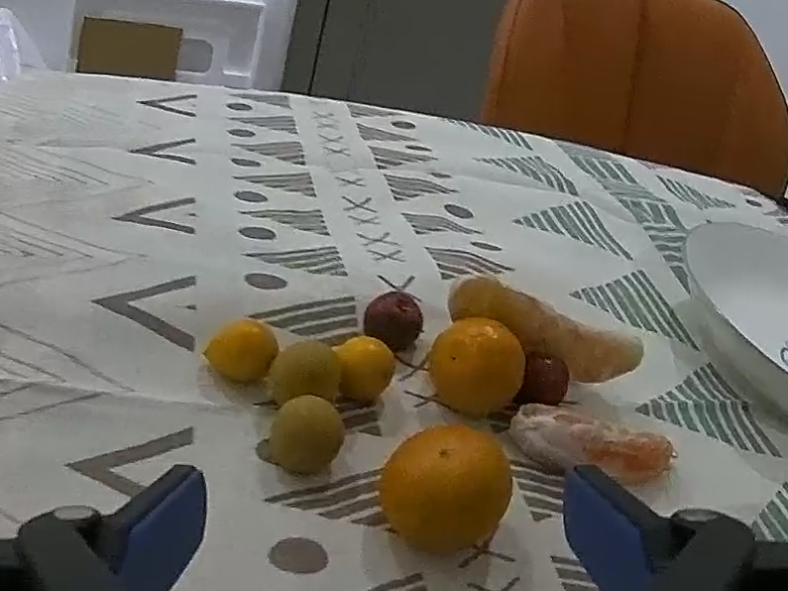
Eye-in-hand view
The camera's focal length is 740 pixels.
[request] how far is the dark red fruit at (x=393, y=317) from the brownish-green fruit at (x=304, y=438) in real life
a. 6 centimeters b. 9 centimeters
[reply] b
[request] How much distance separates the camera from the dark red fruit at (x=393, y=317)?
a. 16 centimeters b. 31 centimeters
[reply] b
